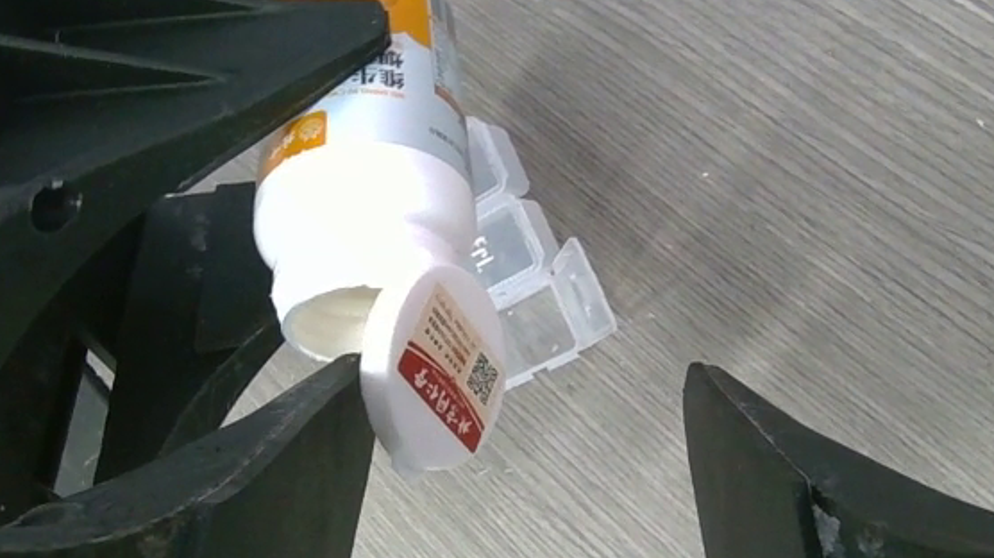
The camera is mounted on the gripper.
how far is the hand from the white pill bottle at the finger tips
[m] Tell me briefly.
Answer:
Around 0.050 metres, I'd say.
